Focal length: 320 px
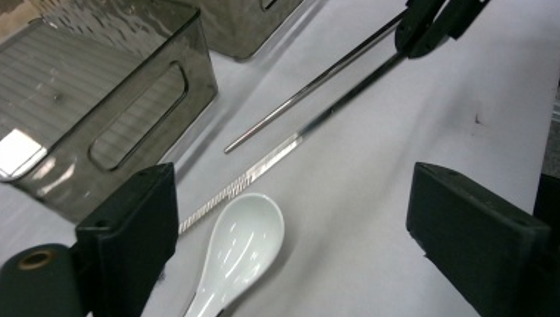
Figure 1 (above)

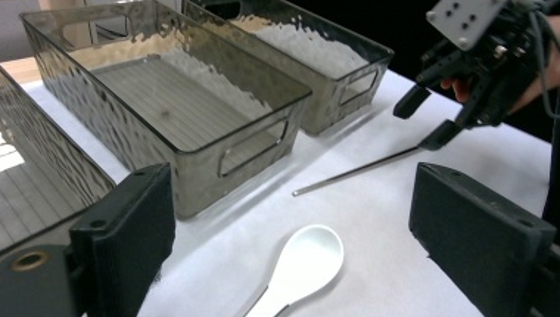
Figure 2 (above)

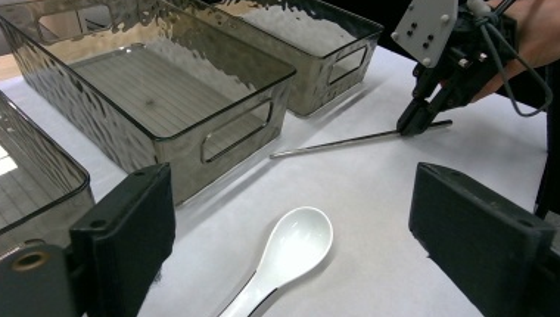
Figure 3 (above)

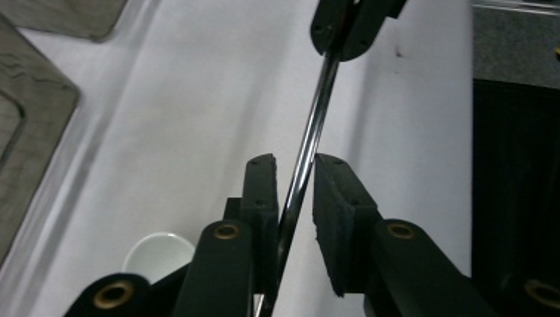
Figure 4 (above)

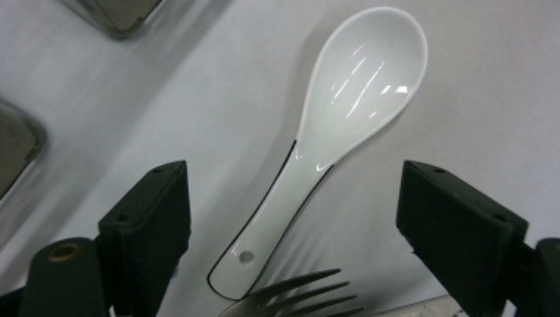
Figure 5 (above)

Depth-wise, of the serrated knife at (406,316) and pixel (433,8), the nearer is the serrated knife at (406,316).
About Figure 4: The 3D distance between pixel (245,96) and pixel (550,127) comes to two hundred forty-seven millimetres.
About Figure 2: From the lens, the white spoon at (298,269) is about two hundred forty-four millimetres away.
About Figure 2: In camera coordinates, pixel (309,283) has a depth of two hundred thirty-four millimetres.
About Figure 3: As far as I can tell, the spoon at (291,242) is two hundred forty-nine millimetres from the camera.
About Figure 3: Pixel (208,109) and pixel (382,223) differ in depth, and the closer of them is pixel (382,223).
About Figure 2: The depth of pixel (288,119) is two hundred ninety-three millimetres.
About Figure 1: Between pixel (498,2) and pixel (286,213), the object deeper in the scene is pixel (498,2).
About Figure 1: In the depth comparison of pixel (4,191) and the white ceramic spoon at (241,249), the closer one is the white ceramic spoon at (241,249).
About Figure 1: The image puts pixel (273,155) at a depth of two hundred thirty-eight millimetres.
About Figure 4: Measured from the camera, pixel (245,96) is one hundred ninety-nine millimetres away.
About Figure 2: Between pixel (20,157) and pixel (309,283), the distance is two hundred sixty-five millimetres.
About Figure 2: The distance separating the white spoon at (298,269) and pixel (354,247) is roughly fifty-nine millimetres.
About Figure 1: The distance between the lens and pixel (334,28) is three hundred fourteen millimetres.
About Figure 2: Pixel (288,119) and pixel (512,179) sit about three hundred five millimetres from each other.
